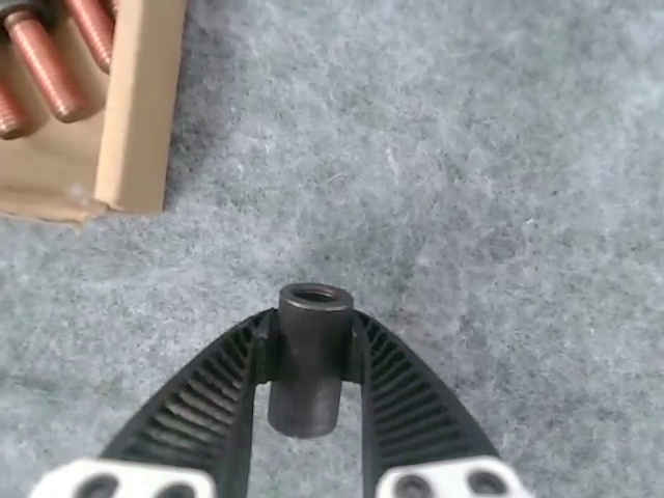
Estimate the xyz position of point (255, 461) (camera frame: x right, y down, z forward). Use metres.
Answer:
(-0.027, 0.065, 0.145)

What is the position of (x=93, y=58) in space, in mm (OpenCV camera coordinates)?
(-72, -56, 137)

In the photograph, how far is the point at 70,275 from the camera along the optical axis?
14.4 centimetres

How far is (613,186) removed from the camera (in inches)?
5.92

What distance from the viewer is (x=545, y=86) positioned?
0.149 m

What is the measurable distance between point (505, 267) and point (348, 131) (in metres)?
0.066

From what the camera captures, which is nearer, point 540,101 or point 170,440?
point 170,440

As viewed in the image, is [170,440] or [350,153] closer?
[170,440]

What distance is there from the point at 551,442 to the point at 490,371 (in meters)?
0.030

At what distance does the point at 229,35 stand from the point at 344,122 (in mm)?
44

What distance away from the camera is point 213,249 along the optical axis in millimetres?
146

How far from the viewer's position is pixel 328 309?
4.52 inches

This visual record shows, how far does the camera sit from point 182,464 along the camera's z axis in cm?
7.8

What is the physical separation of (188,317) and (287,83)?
0.080 m

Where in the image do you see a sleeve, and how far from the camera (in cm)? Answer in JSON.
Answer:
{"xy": [308, 374], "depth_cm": 11.7}

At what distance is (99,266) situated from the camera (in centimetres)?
14.5

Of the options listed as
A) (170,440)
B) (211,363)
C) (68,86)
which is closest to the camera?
(170,440)

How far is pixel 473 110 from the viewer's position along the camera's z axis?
148 mm
